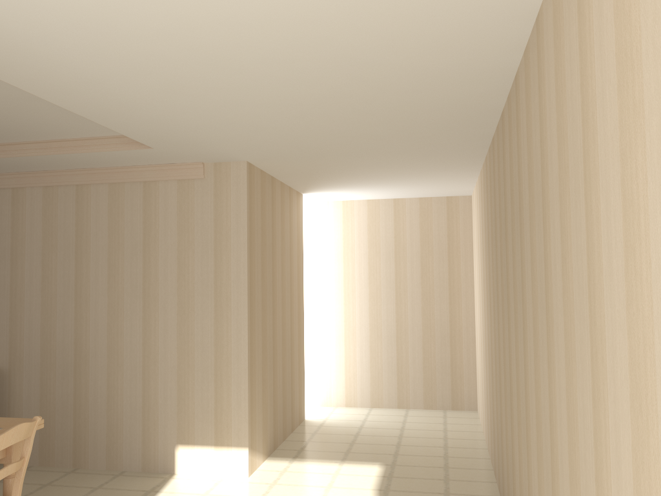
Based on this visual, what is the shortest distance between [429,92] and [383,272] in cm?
405

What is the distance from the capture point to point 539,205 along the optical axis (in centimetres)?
216

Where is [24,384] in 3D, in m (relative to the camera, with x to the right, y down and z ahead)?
(-2.61, 1.16, 4.88)

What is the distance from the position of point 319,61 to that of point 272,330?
3133mm

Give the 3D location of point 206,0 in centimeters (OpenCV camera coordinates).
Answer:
(-43, -85, 196)

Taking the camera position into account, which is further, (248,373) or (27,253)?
(27,253)

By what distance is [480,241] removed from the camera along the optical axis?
541cm

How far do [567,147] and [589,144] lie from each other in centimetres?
25

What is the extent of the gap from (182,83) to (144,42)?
1.58ft

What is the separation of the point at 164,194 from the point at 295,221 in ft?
5.67

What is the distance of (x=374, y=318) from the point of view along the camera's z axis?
686cm

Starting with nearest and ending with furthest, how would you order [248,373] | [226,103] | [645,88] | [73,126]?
[645,88], [226,103], [73,126], [248,373]

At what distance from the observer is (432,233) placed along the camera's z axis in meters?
6.79

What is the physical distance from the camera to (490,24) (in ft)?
7.13

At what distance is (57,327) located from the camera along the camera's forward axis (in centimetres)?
485

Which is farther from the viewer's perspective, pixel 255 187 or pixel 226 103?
pixel 255 187

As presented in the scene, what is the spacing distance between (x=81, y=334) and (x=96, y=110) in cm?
233

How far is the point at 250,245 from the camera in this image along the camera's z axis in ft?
15.2

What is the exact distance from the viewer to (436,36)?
228 centimetres

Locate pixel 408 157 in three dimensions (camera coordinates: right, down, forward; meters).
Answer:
(0.62, -0.72, 4.55)

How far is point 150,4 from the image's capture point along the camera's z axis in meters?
1.98

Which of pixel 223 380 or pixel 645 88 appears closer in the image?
pixel 645 88

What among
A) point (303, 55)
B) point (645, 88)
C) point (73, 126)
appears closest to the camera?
point (645, 88)
